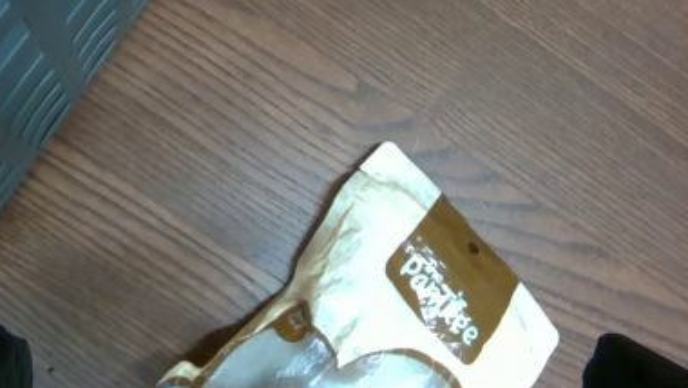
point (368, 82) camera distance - 34 cm.
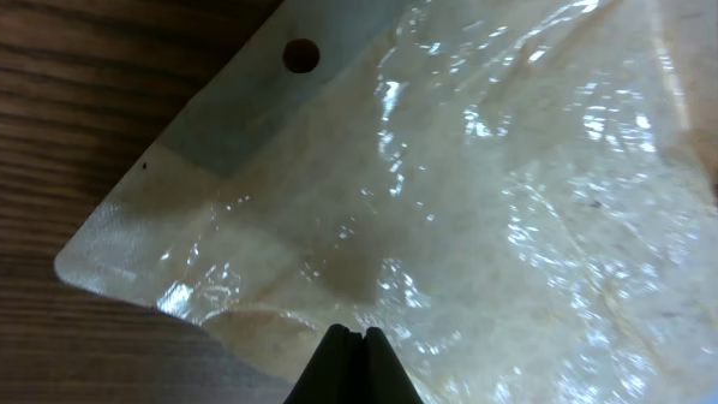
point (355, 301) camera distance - 14 cm.
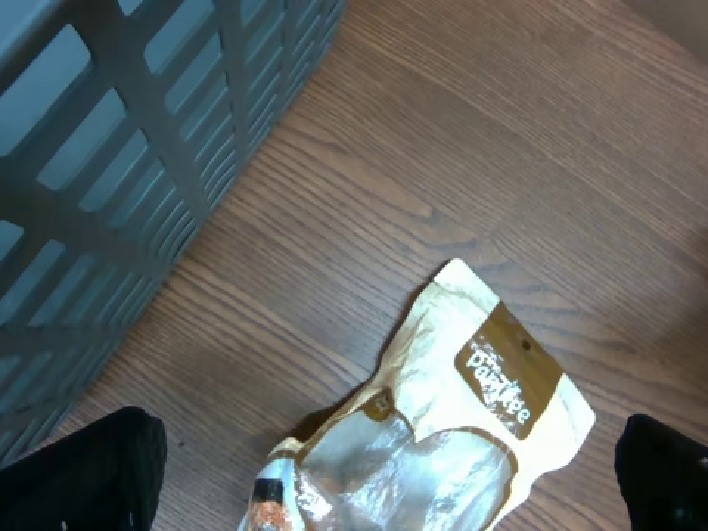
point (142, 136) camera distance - 14 cm.
